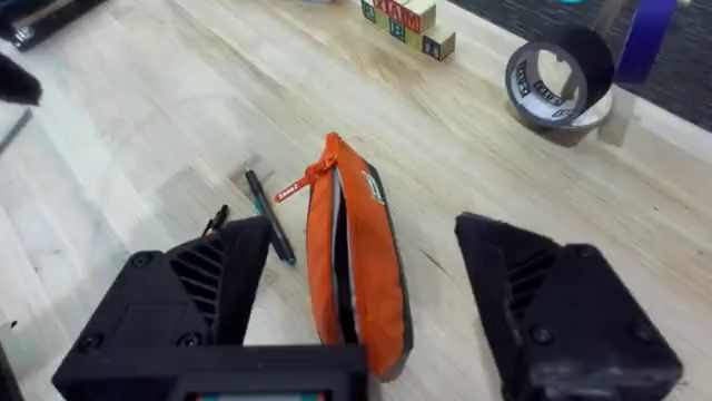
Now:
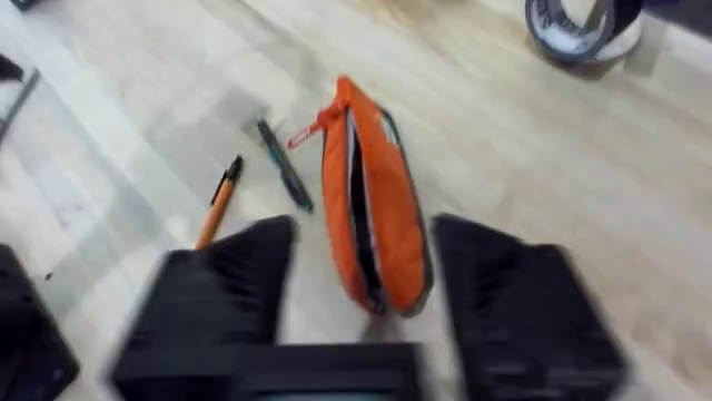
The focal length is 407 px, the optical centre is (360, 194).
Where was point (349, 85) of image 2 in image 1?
[338, 142]
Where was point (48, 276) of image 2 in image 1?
[13, 324]
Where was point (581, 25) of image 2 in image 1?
[557, 93]
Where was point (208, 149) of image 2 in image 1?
[194, 197]
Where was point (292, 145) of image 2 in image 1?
[278, 198]
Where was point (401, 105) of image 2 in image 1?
[387, 161]
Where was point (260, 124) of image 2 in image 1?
[248, 173]
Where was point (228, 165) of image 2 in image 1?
[214, 214]
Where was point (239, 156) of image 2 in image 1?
[225, 205]
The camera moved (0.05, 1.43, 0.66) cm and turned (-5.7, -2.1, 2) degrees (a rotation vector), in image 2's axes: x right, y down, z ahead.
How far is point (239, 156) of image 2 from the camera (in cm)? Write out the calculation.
Same point in image 1: (225, 205)
Lens distortion: small
Corrected for the turn = (225, 205) rotated by (5.7, 2.1, -2) degrees = (241, 169)
Disparity in y = 169 - 156 = 13 px
Pixels from centre = 169 - 194 = -25 px
Depth = (focal length * move down - pixels from centre * move ahead) / disparity = (407 * 1.43 - (-25) * 0.66) / 13 = (582.01 - (-16.5)) / 13 = 598.51 / 13 = 46.0 cm
